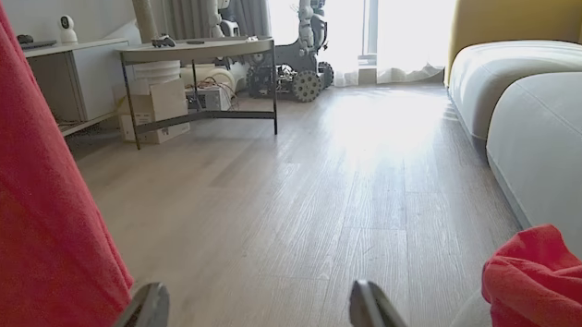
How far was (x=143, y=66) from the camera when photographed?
241.7 cm

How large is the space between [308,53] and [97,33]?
1.46 metres

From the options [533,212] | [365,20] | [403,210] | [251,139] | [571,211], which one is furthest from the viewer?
[365,20]

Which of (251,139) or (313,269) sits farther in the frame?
(251,139)

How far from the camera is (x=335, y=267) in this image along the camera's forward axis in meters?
1.15

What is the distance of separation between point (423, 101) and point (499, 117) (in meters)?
1.64

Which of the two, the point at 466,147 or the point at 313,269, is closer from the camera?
the point at 313,269

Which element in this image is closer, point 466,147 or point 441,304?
point 441,304

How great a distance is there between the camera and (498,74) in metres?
1.77

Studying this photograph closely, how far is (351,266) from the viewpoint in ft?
3.79

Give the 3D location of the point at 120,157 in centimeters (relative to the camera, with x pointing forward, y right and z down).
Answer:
(227.1, -85.2, -2.7)

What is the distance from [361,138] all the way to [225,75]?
58.50 inches

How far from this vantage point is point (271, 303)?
3.314 ft

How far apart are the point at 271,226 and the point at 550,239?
105.9 cm

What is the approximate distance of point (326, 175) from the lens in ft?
6.05

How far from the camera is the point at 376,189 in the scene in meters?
1.67

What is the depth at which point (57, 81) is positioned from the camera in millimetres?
2235

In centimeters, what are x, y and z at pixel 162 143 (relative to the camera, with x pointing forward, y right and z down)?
(249.1, -70.0, -10.2)

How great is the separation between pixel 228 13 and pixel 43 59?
1786mm

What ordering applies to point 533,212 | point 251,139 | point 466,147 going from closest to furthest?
point 533,212 < point 466,147 < point 251,139

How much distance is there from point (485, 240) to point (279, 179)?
81.5 centimetres

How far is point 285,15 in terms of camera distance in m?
4.00

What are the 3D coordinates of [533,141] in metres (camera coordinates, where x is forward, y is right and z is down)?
(1.165, 0.577, -0.047)
